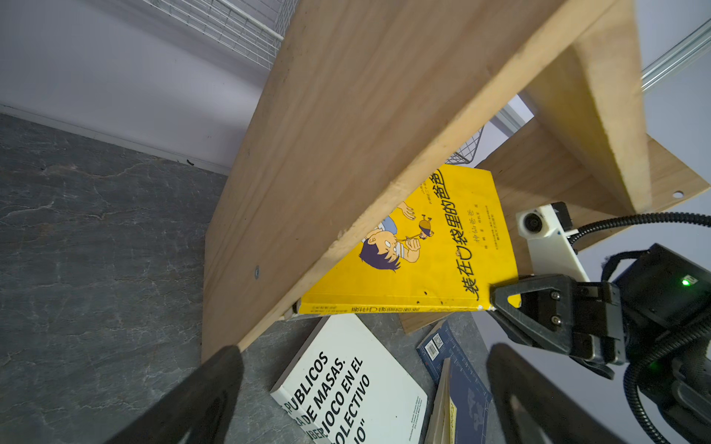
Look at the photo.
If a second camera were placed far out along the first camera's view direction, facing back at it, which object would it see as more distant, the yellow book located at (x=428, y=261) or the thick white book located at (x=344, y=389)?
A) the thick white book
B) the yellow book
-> B
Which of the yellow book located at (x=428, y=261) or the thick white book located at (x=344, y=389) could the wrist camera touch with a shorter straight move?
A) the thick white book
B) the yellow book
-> B
